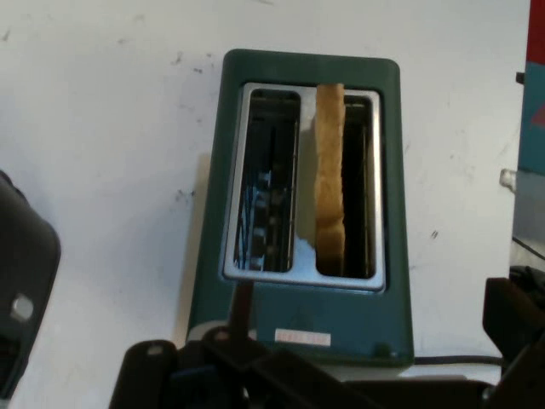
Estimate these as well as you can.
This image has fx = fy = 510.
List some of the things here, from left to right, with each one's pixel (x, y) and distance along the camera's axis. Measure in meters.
- green toaster: [258, 225]; 0.392 m
- bread slice: [329, 120]; 0.279 m

